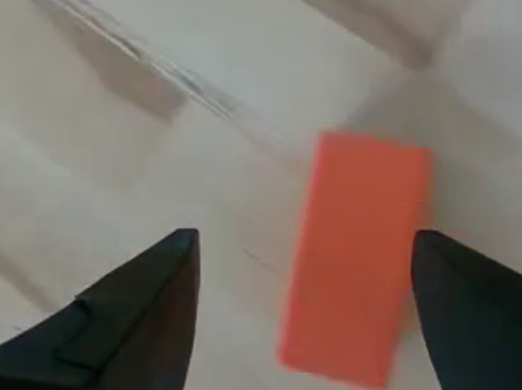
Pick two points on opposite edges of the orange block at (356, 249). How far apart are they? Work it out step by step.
Physical size: about 6.1 cm
Edge pixels: (333, 379), (377, 138)
Size in the image = sqrt((377 - 333)^2 + (379 - 138)^2) = 245 px
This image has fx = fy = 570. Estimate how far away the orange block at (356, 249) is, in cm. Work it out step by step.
Distance from the camera = focal length * physical size / size in the image = 570 * 6.1 / 245 = 14.2 cm
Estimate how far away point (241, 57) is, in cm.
17.7
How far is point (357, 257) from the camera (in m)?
0.14
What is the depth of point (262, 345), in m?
0.17
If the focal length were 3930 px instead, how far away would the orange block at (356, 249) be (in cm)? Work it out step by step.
Distance from the camera = focal length * physical size / size in the image = 3930 * 6.1 / 245 = 97.8 cm
